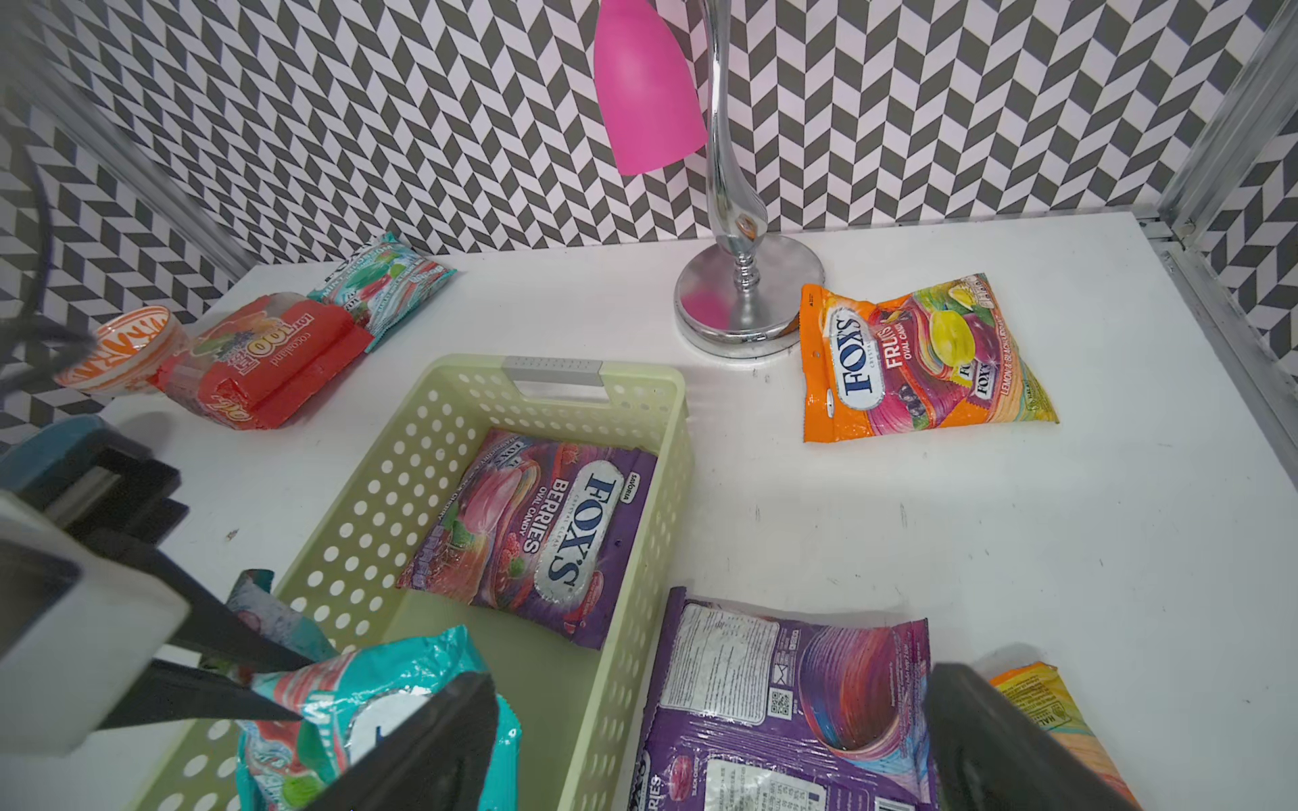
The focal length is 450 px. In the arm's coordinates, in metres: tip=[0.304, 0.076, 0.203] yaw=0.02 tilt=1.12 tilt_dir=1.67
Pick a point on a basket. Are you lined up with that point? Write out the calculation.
Basket: at (570, 688)
Going straight down, the gripper lands at: (750, 754)
Error right in the picture ≈ -0.107 m
Error up in the picture ≈ 0.032 m
Picture right, in the arm's axes = (cos(yaw), sin(yaw)) = (cos(0.02), sin(0.02)) = (1.000, 0.020)
Picture up, in the arm's axes = (-sin(yaw), cos(yaw)) = (-0.020, 1.000)
Move = error right × picture right + error up × picture up = -0.107 × (1.000, 0.020) + 0.032 × (-0.020, 1.000) = (-0.108, 0.030) m
Target = tip + move = (0.304, 0.076) + (-0.108, 0.030) = (0.196, 0.106) m
Length of the move = √((-0.108)² + 0.030²) = 0.112 m
Lined up (within 0.02 m)? 0.112 ≥ 0.02, so no
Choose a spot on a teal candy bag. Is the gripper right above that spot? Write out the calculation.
Teal candy bag: at (353, 697)
Going straight down, the gripper lands at: (750, 754)
Error right in the picture ≈ -0.154 m
Error up in the picture ≈ 0.012 m
Picture right, in the arm's axes = (cos(yaw), sin(yaw)) = (cos(0.02), sin(0.02)) = (1.000, 0.020)
Picture up, in the arm's axes = (-sin(yaw), cos(yaw)) = (-0.020, 1.000)
Move = error right × picture right + error up × picture up = -0.154 × (1.000, 0.020) + 0.012 × (-0.020, 1.000) = (-0.154, 0.009) m
Target = tip + move = (0.304, 0.076) + (-0.154, 0.009) = (0.150, 0.085) m
Length of the move = √((-0.154)² + 0.009²) = 0.154 m
Lined up (within 0.02 m)? 0.154 ≥ 0.02, so no
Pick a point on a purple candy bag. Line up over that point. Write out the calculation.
Purple candy bag: at (524, 550)
Going straight down, the gripper lands at: (750, 754)
Error right in the picture ≈ -0.143 m
Error up in the picture ≈ 0.107 m
Picture right, in the arm's axes = (cos(yaw), sin(yaw)) = (cos(0.02), sin(0.02)) = (1.000, 0.020)
Picture up, in the arm's axes = (-sin(yaw), cos(yaw)) = (-0.020, 1.000)
Move = error right × picture right + error up × picture up = -0.143 × (1.000, 0.020) + 0.107 × (-0.020, 1.000) = (-0.145, 0.104) m
Target = tip + move = (0.304, 0.076) + (-0.145, 0.104) = (0.159, 0.180) m
Length of the move = √((-0.145)² + 0.104²) = 0.178 m
Lined up to begin with (within 0.02 m)? 0.178 ≥ 0.02, so no
